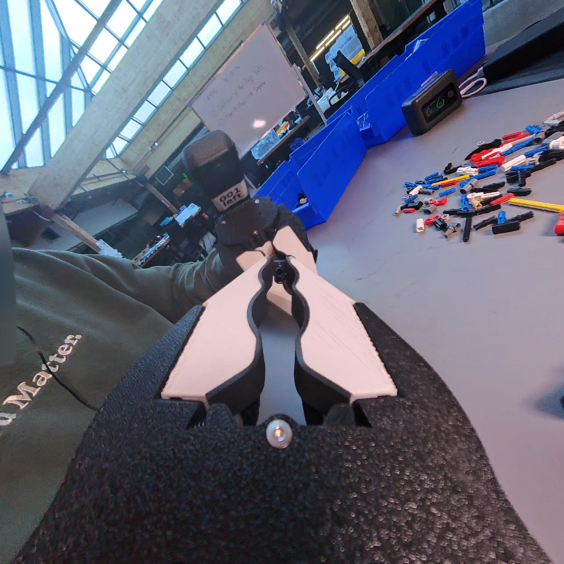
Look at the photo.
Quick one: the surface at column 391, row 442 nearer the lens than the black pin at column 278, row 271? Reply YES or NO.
YES.

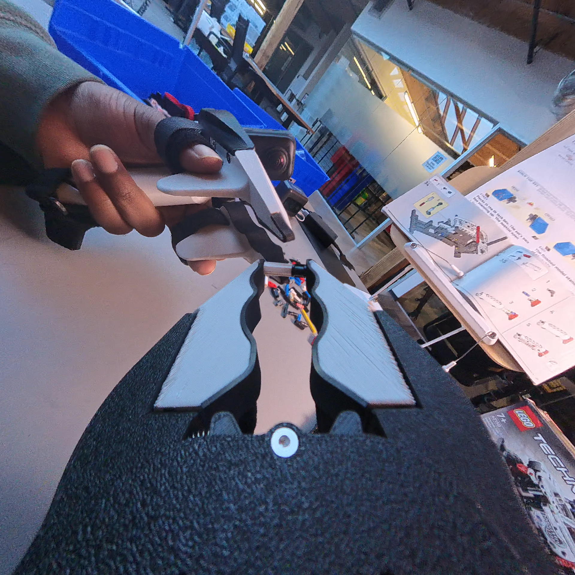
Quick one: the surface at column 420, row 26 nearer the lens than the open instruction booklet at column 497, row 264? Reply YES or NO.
NO.

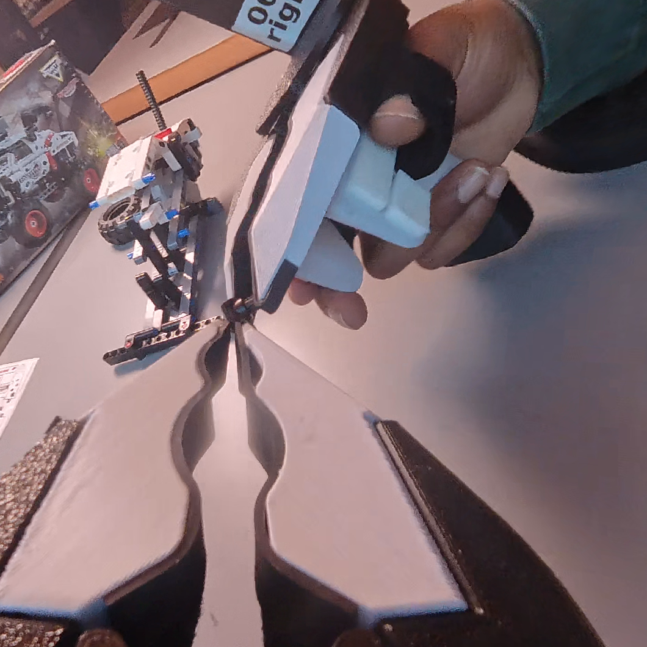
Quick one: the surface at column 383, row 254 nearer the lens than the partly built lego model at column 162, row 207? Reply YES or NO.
YES.

